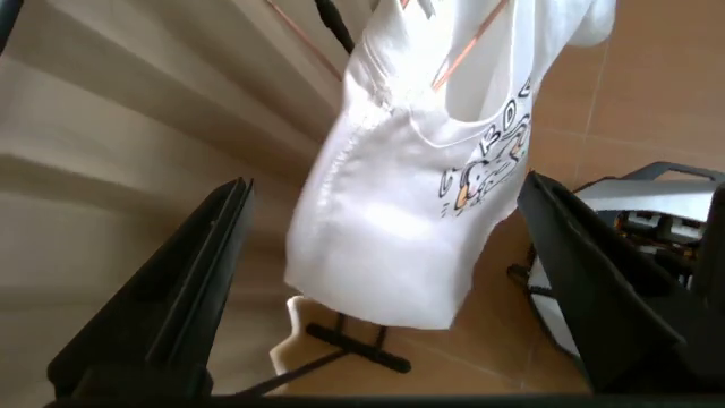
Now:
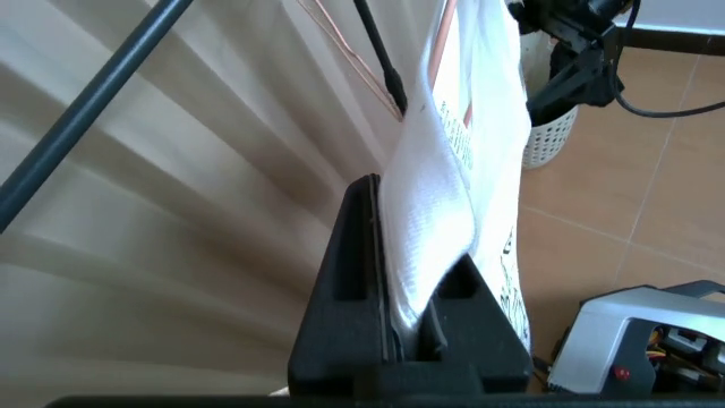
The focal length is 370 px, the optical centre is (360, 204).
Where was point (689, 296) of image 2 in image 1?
[645, 180]
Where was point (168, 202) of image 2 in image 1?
[106, 202]
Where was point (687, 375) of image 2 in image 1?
[645, 251]
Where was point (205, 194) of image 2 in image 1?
[147, 183]
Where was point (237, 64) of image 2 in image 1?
[138, 23]
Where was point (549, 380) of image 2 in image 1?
[530, 283]
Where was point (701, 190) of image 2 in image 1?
[649, 71]
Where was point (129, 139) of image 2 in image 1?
[32, 146]
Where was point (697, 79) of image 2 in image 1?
out of view
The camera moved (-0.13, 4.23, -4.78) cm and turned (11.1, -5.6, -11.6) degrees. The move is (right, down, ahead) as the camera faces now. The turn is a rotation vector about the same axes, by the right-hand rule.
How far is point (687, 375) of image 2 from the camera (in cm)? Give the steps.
Same point in image 1: (645, 251)
Lens distortion: small
With the camera's turn undone = (645, 251) rotated by (-11.1, 5.6, 11.6) degrees = (703, 405)
Shift in y = 405 - 375 = 30 px
Pixels from centre = 405 - 204 = 201 px
Depth = (focal length · move down - pixels from centre · move ahead) / shift = (370 · 4.23 - 201 · (-4.78)) / 30 = (1565.1 - (-960.78)) / 30 = 2525.88 / 30 = 84.2 cm
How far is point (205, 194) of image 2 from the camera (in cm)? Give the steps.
Same point in image 1: (147, 183)
Lens distortion: small
With the camera's turn undone = (147, 183) rotated by (-11.1, 5.6, 11.6) degrees = (194, 217)
Shift in y = 217 - 194 = 23 px
Pixels from centre = 217 - 204 = 13 px
Depth = (focal length · move down - pixels from centre · move ahead) / shift = (370 · 4.23 - 13 · (-4.78)) / 23 = (1565.1 - (-62.14)) / 23 = 1627.24 / 23 = 70.7 cm
